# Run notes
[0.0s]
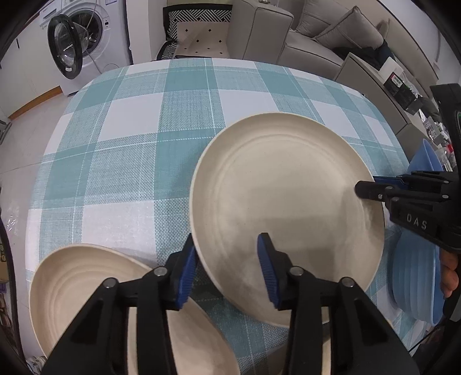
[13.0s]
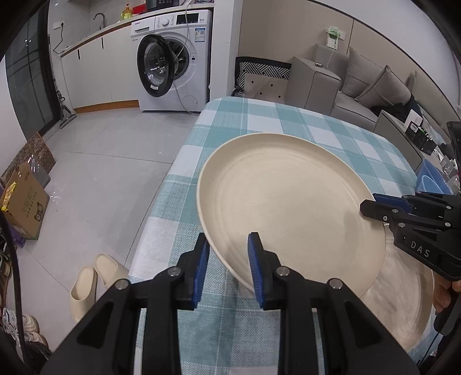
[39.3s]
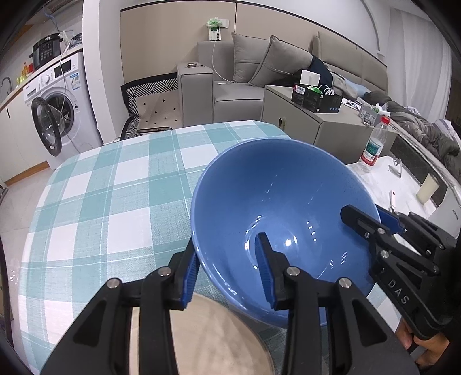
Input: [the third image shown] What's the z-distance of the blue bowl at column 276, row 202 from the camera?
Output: approx. 19.7 cm
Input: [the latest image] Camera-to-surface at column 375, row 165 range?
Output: approx. 57.4 cm
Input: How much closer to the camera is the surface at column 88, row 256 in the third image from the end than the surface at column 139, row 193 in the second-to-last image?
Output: 69.4 cm
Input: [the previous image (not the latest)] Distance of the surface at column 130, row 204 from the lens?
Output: approx. 73.9 cm
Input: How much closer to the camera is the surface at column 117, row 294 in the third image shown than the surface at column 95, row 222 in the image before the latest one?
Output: 59.6 cm
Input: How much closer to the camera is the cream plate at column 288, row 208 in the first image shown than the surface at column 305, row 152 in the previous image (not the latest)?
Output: 4.8 cm
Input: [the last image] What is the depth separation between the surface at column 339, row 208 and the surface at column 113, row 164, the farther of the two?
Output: approx. 17.5 cm
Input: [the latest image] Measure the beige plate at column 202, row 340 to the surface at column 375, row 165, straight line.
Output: approx. 84.3 cm
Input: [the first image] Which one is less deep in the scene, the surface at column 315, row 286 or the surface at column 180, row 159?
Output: the surface at column 315, row 286
